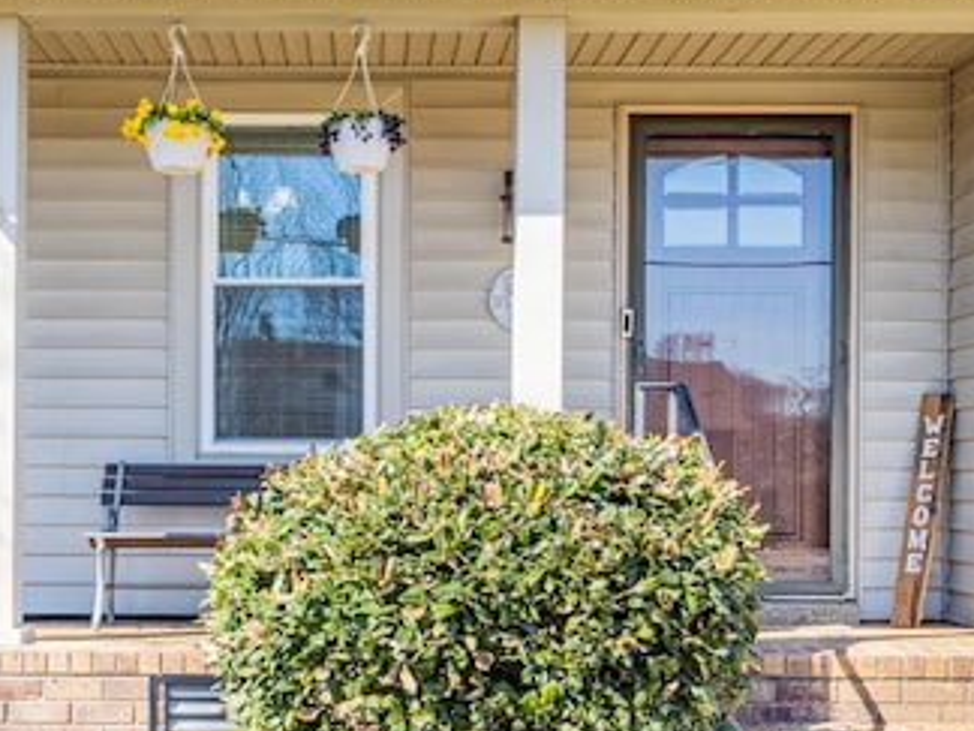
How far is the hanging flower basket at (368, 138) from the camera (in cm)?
512.9
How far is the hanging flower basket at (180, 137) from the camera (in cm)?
505.9
